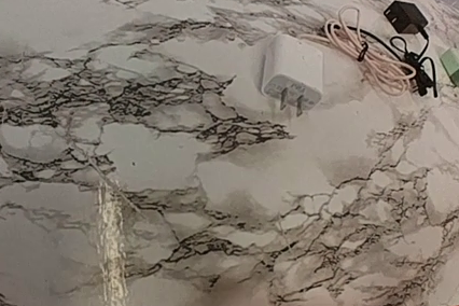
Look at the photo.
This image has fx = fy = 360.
The side of the image the white charger plug at 293,64 must move toward to reach the black adapter at 403,15 is the right.
the depth move for the black adapter at 403,15 to reach the white charger plug at 293,64, relative to the camera, is closer
Sliding the white charger plug at 293,64 over to the black adapter at 403,15 would move it in the image in this vertical direction: up.
